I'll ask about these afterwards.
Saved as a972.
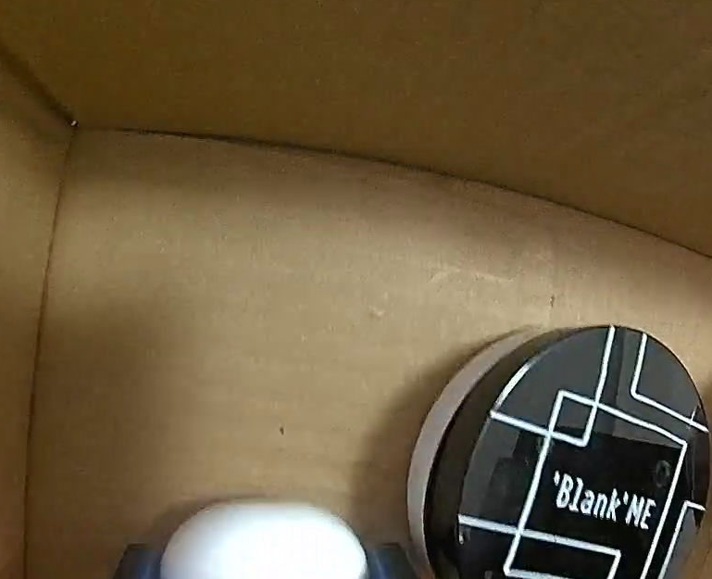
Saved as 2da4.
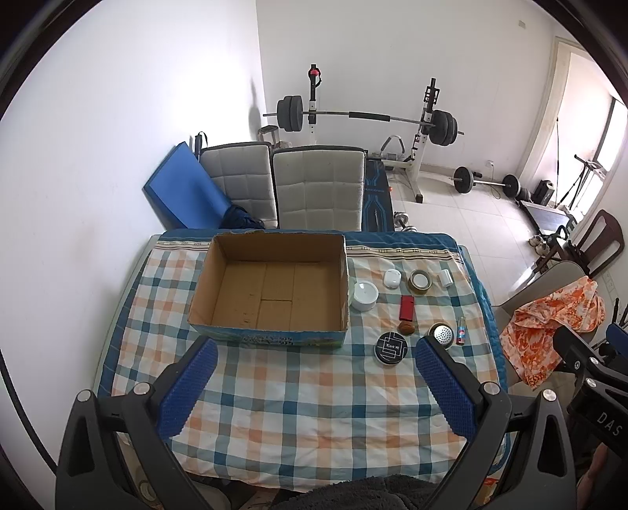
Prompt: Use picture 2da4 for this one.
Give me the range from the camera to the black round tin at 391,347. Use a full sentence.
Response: Measured from the camera, the black round tin at 391,347 is 49.4 cm away.

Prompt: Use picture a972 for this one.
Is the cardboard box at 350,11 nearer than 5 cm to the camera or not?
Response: No

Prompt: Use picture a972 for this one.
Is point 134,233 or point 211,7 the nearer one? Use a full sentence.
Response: Between point 134,233 and point 211,7, the lens is nearest to point 211,7.

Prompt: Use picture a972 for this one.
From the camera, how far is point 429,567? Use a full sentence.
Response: From where the picture was taken, point 429,567 is about 11.9 cm away.

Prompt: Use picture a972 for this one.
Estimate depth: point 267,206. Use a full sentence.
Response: The distance between the camera and point 267,206 comes out to 12.5 cm.

